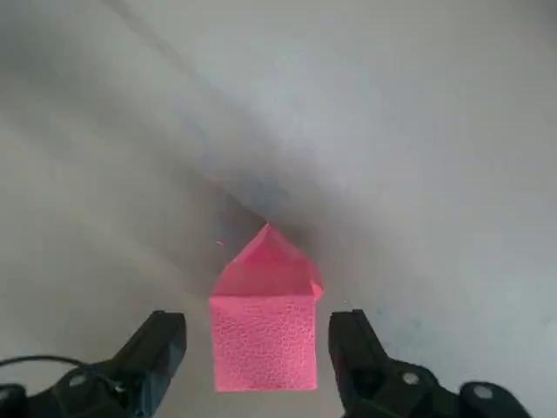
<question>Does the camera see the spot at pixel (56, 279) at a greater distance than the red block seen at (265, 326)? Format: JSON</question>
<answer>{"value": true}</answer>
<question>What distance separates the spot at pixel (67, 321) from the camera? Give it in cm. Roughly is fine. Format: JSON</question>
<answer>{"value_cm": 32}</answer>
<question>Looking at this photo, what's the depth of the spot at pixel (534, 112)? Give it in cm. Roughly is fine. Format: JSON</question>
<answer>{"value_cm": 28}</answer>
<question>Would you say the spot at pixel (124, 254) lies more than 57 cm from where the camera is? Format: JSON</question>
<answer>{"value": false}</answer>
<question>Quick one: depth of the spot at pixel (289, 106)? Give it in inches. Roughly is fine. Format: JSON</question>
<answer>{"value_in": 11}</answer>
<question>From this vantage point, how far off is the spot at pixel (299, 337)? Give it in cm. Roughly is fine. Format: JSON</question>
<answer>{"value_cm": 19}</answer>
